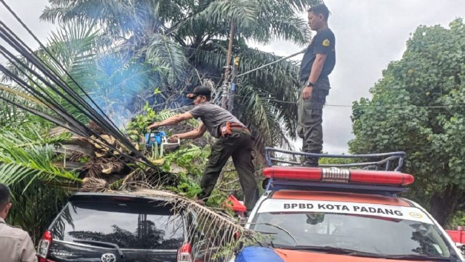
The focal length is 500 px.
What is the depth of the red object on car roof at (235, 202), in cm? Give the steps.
Edges: (227, 197), (246, 211)
Real size: about 29.9 cm
Size in pixels = sqrt((246 - 227)^2 + (211 - 197)^2) = 24 px
Distance = focal length * real size / size in pixels = 500 * 29.9 / 24 = 622.9 cm
